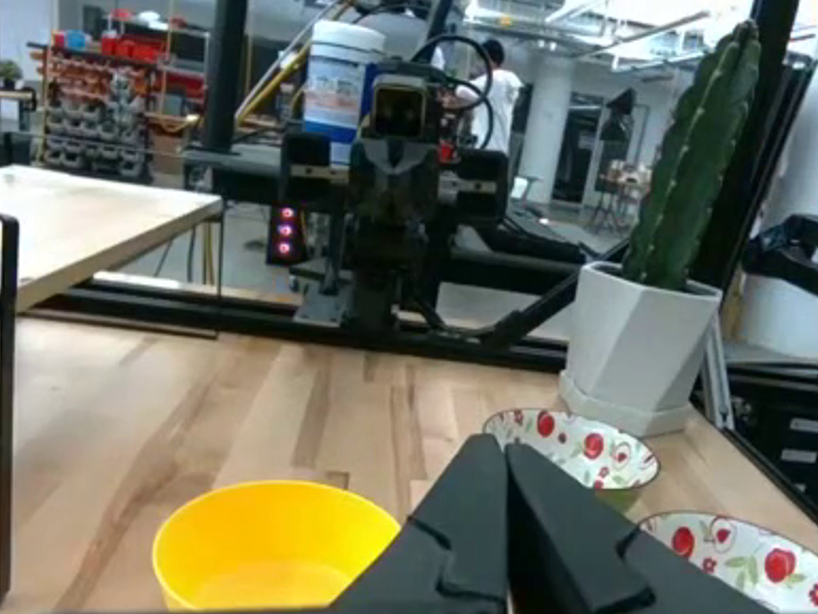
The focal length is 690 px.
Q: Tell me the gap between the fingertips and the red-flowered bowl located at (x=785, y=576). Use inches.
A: The distance separating the red-flowered bowl located at (x=785, y=576) from the fingertips is 13.5 inches.
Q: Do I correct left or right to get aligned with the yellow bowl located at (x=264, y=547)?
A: In this image, the yellow bowl located at (x=264, y=547) sits on the gripper's left.
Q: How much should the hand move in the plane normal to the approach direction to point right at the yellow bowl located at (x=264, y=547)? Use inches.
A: The alignment correction needed for the yellow bowl located at (x=264, y=547) in the gripper's own frame is 4.7 inches to the left and 7.5 inches down.
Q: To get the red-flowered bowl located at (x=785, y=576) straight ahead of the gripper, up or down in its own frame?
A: To aim directly at the red-flowered bowl located at (x=785, y=576), the end effector must shift, in its own frame, down.
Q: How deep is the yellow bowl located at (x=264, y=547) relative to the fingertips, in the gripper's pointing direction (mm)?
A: To be level with the yellow bowl located at (x=264, y=547), the gripper must still advance 243 millimeters.
